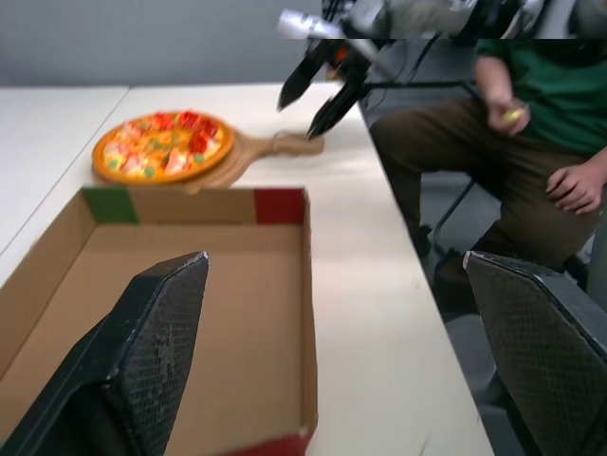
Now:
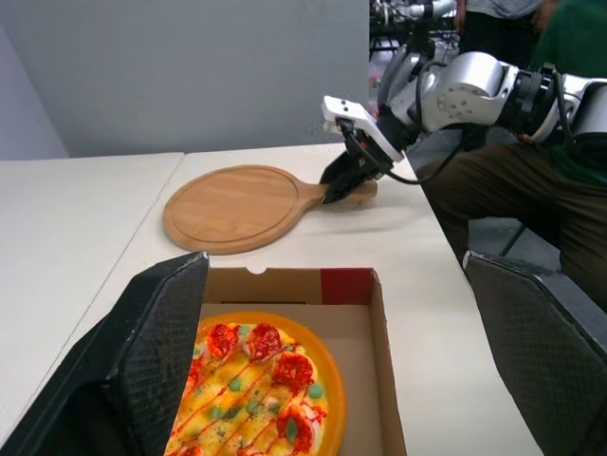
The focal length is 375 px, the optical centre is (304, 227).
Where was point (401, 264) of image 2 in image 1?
[337, 192]
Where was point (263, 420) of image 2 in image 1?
hidden
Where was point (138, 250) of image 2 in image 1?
[74, 177]
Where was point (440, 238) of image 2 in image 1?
[377, 171]
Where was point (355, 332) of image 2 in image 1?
[285, 250]
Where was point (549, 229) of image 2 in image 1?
[494, 183]
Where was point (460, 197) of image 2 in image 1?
[413, 149]
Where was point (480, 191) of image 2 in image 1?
[432, 144]
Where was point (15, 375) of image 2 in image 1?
out of view
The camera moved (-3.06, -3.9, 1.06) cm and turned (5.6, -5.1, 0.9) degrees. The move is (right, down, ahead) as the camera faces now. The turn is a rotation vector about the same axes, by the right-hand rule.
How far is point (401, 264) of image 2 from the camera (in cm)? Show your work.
In image 1: (337, 192)
Lens distortion: small
With the camera's turn undone = (337, 192) rotated by (-5.6, 5.1, -0.9) degrees = (371, 228)
Parallax in y = 228 − 264 = -36 px
Pixels from centre = 228 − 227 = 1 px
Depth = (focal length × move down − pixels from centre × move ahead) ÷ parallax = (375 × (-3.9) − 1 × 1.06) ÷ (-36) = (-1462.5 − 1.06) ÷ (-36) = -1463.56 ÷ (-36) = 40.7 cm
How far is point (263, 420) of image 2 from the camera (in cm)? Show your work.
In image 1: hidden, so can't triangulate
Estimated depth ≈ 25.1 cm
